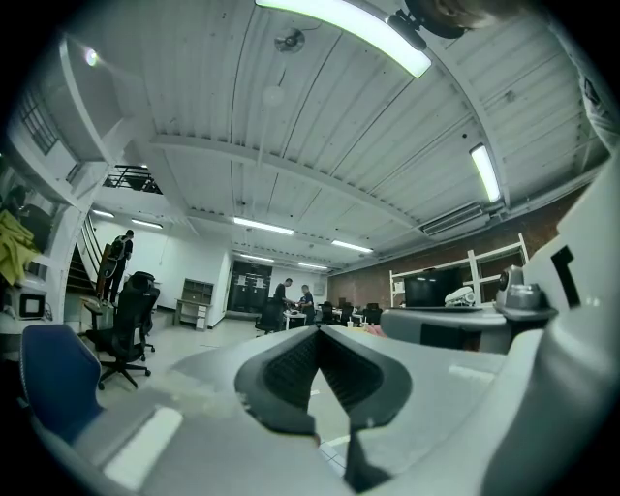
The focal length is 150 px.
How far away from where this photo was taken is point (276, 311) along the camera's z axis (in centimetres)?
358.9

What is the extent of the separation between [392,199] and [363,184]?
2.091ft

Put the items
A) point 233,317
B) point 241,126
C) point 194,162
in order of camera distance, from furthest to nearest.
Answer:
point 233,317 → point 194,162 → point 241,126

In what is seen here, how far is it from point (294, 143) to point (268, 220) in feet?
6.915

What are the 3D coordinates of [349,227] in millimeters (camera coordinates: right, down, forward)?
(828, -557, 3366)

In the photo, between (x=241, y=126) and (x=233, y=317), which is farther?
(x=233, y=317)

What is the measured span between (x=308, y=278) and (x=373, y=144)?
4.777m

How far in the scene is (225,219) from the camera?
3284mm

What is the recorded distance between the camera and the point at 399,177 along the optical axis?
182.9 cm

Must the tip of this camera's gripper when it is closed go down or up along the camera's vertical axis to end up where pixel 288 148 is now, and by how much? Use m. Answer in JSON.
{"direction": "up", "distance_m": 1.352}

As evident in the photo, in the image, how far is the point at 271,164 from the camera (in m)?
1.687

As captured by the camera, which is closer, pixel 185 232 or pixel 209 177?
pixel 209 177

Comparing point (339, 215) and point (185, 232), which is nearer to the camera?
point (339, 215)

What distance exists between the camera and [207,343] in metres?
2.305

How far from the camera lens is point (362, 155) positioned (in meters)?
1.614

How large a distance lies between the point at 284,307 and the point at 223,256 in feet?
7.895

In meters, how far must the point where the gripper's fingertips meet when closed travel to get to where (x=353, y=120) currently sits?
1.847

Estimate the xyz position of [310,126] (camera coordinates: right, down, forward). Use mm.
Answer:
(-40, -1376, 1329)

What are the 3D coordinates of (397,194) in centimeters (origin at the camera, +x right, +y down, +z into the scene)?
(138.9, -94.3, 215.5)

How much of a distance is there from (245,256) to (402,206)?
4.895 m

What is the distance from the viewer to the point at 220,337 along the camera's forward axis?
9.090 feet

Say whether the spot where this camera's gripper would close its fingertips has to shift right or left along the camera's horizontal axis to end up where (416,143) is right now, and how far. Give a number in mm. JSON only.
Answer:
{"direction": "right", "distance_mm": 1196}

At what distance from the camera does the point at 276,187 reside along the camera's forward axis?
2.324 meters

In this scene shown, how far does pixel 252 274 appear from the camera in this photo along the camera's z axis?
5.226m

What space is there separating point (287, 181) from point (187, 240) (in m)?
3.767

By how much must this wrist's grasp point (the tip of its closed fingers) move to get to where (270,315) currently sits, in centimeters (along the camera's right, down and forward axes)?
(-111.2, 159.7, 336.5)

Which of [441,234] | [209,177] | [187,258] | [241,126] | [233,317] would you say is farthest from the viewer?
[233,317]
